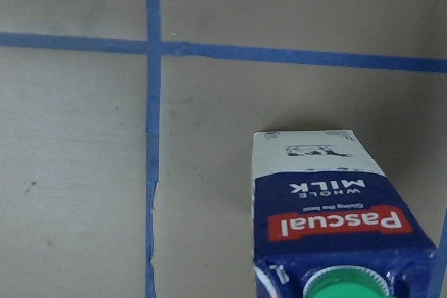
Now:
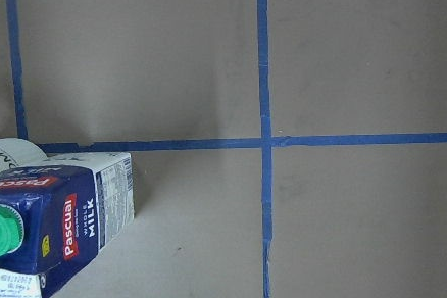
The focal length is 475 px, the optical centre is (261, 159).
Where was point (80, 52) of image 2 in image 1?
out of view
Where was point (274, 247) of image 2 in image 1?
[161, 193]
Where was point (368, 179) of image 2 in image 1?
[295, 113]
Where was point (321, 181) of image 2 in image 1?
[230, 110]
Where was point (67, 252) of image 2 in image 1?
out of view
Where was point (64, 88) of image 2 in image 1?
out of view
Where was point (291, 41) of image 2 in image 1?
out of view
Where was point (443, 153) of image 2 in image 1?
[401, 86]
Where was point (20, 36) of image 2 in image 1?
out of view
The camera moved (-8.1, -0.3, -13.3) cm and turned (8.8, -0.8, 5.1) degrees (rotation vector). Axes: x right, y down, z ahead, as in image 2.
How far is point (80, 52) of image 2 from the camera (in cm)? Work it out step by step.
Match in image 1: out of view, so can't triangulate
Depth ≈ 46.3 cm
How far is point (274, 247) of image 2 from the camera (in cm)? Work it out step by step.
Match in image 1: (161, 193)
Lens distortion: small
With the camera's turn undone = (161, 193) rotated by (-8.8, 0.8, -5.1) degrees = (172, 276)
Disparity in x = 172 - 274 = -102 px
Pixels from centre = 172 - 261 = -89 px
Depth = (focal length · move right - pixels from centre · move ahead) / disparity = (475 · (-8.1) - (-89) · (-13.3)) / (-102) = (-3847.5 - 1183.7) / (-102) = -5031.2 / (-102) = 49.3 cm
